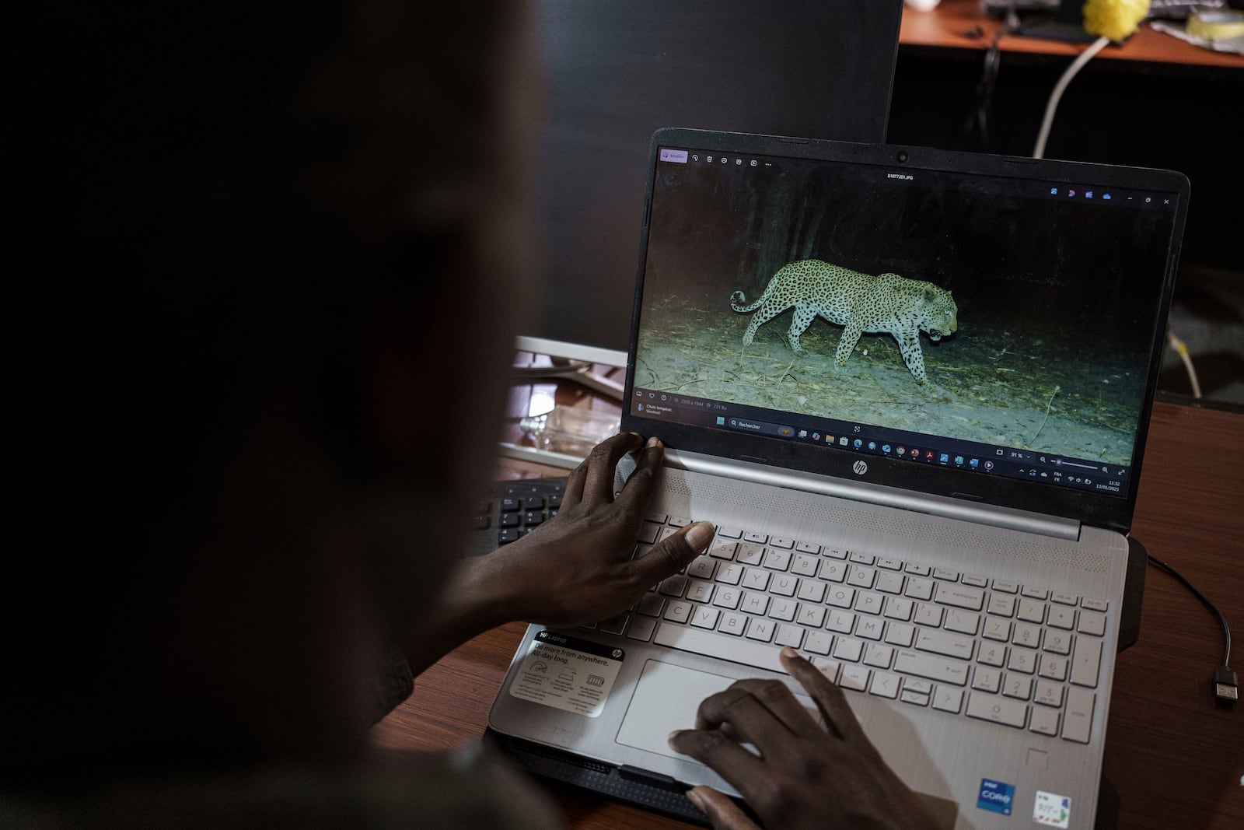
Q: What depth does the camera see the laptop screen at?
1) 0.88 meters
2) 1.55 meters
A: 1
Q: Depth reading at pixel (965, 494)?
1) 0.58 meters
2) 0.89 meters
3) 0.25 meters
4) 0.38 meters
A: 2
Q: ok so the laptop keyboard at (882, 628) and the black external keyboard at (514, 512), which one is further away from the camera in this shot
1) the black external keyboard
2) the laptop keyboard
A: 1
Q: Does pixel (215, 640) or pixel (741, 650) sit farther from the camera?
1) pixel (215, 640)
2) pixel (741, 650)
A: 2
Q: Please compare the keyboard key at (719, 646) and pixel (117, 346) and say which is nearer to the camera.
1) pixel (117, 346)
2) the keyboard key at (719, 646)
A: 1
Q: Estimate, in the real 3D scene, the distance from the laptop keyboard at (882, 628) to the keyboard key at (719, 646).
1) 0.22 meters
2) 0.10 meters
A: 2
